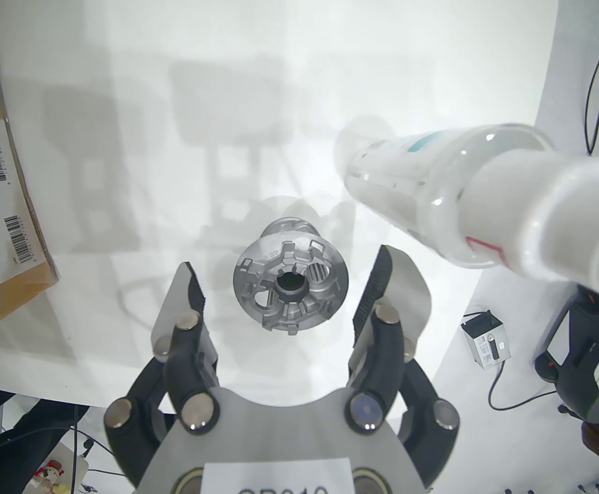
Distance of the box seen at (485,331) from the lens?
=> 32.0in
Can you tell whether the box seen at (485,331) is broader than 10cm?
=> Yes
